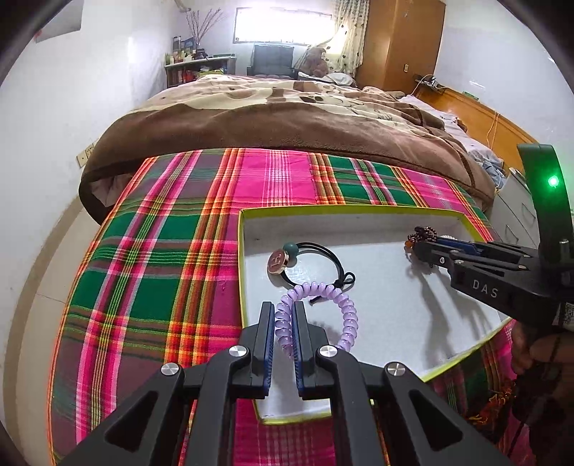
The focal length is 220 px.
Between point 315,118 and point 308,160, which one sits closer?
point 308,160

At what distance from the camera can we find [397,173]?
329mm

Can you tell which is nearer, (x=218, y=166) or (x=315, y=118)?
(x=218, y=166)

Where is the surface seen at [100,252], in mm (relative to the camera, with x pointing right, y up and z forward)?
(-183, -14, 158)

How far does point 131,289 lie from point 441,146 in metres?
1.108

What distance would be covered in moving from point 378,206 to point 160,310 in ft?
0.681

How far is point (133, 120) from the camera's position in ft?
1.667

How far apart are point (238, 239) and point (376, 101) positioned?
1326mm

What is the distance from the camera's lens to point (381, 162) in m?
0.618

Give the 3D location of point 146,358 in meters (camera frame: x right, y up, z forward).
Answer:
(-0.095, -0.082, 0.109)

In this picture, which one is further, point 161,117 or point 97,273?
point 161,117

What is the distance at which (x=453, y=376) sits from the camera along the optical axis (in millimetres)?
113

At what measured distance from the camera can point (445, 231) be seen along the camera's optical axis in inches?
8.98

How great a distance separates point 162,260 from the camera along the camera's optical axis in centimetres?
16.7

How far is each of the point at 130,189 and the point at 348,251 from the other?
0.276m

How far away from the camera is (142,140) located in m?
0.493

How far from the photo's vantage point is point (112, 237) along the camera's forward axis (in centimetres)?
17.2

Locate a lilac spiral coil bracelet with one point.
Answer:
(346, 312)

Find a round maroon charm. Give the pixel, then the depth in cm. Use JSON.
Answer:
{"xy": [277, 262], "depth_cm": 16.6}
